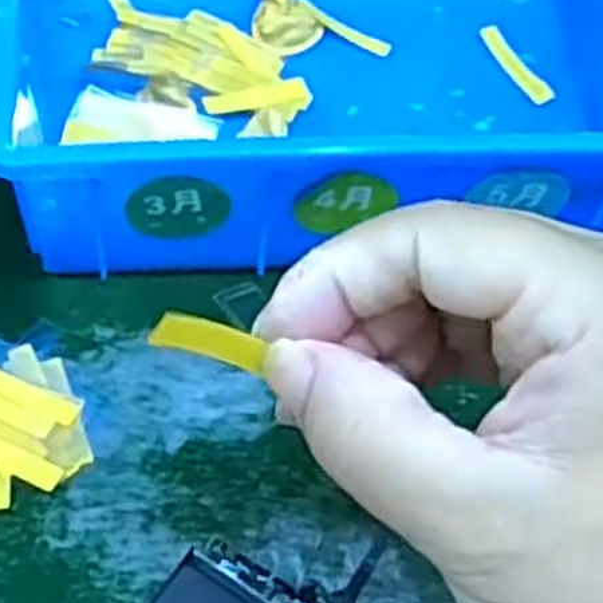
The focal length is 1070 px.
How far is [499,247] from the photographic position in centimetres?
18.3

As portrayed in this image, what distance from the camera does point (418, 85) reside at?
369 millimetres

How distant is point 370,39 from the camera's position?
0.374 meters

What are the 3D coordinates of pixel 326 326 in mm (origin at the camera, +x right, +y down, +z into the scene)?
(4, 5, 202)

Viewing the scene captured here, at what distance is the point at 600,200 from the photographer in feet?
1.010

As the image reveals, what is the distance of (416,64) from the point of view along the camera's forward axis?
0.374 meters

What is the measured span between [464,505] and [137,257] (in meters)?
0.159

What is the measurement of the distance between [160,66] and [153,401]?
0.403 ft

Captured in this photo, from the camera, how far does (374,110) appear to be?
36.1 cm

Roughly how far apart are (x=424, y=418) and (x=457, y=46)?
0.741ft

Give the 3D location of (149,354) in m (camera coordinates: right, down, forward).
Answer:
(-0.045, 0.016, 0.310)

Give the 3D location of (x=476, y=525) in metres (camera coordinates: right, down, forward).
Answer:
(0.028, 0.036, 0.174)

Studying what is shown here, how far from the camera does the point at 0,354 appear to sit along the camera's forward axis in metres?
0.301

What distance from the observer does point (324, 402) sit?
0.623ft

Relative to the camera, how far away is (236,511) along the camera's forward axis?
285mm
